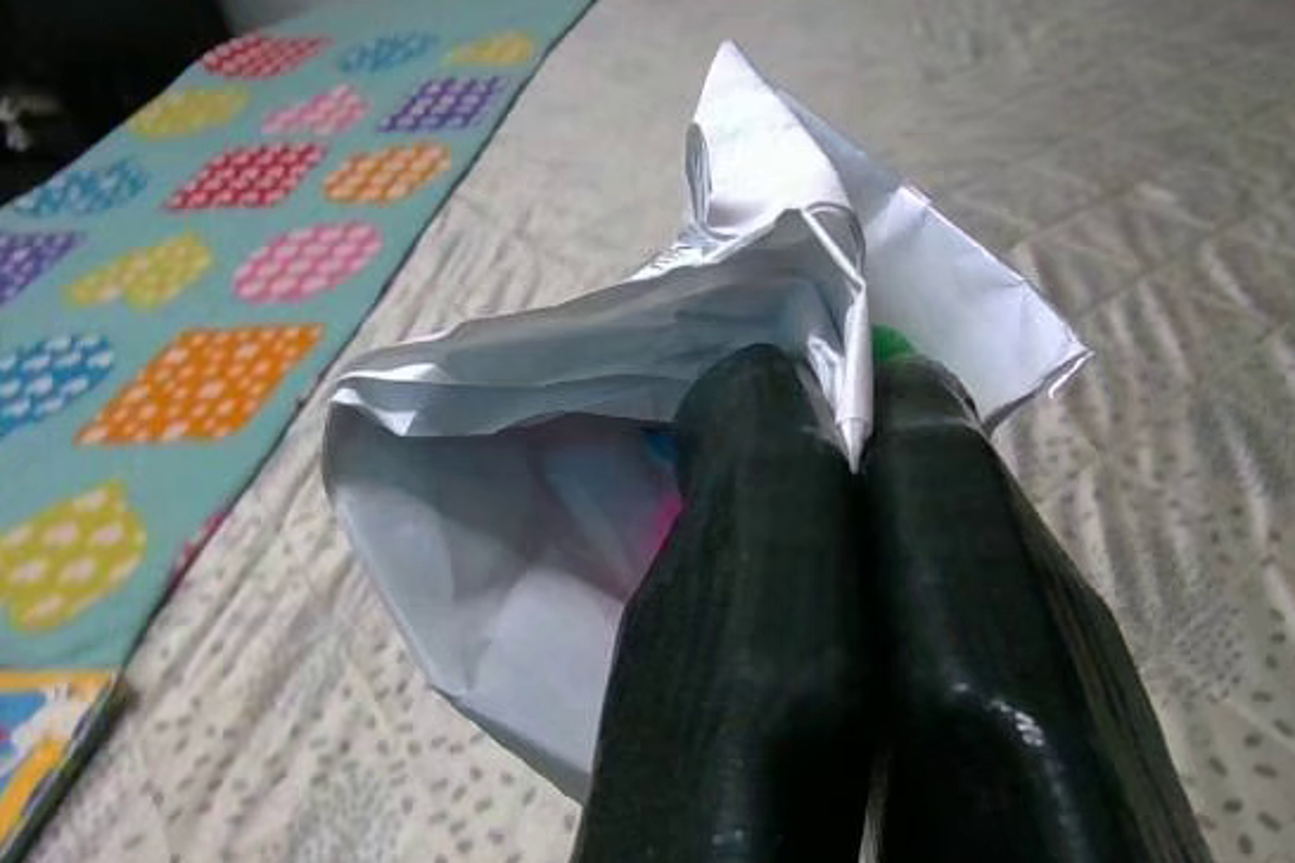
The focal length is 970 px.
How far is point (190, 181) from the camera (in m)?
0.953
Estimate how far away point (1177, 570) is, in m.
0.472
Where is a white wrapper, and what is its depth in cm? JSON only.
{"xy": [499, 472], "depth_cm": 10.5}
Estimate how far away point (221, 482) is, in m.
0.595
